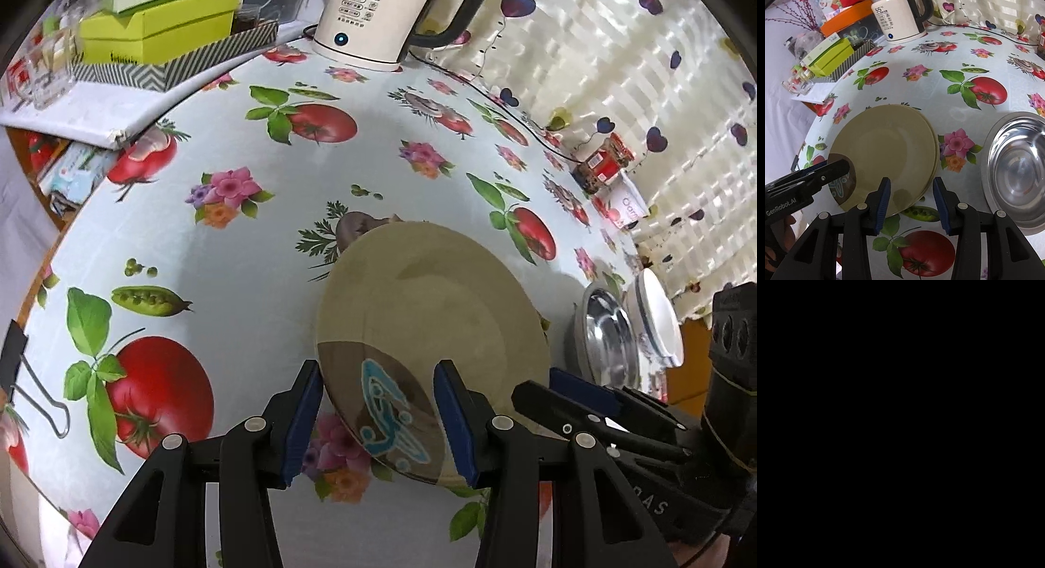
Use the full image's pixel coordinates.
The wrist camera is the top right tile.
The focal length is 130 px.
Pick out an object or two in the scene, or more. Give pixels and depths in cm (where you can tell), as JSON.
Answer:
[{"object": "fruit-and-flower cloth", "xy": [985, 90], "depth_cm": 17.4}, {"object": "steel bowl", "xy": [1027, 172]}, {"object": "white kettle", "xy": [897, 19]}]

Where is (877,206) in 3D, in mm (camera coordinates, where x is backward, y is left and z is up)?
(-76, 18, -42)

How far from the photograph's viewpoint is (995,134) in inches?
4.19

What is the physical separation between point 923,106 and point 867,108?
109 mm

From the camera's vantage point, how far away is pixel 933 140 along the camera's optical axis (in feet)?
0.42

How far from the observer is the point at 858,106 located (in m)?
0.25

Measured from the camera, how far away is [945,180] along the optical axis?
141 millimetres

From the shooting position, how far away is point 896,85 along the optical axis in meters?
0.24

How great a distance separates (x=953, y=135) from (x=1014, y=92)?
142 millimetres

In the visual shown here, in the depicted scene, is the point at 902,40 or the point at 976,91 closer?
the point at 976,91

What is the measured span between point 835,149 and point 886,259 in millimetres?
166

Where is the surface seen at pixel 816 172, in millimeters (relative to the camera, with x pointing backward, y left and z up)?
(-108, 89, -31)

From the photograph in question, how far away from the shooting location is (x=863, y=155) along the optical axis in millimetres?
164

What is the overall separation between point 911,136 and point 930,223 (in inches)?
3.97

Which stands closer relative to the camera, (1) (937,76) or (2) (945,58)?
(1) (937,76)

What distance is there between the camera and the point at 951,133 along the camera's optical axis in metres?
0.16

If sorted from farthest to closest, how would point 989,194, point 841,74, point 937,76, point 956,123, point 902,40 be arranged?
point 841,74 > point 902,40 > point 937,76 > point 956,123 > point 989,194

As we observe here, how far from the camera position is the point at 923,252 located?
0.361ft
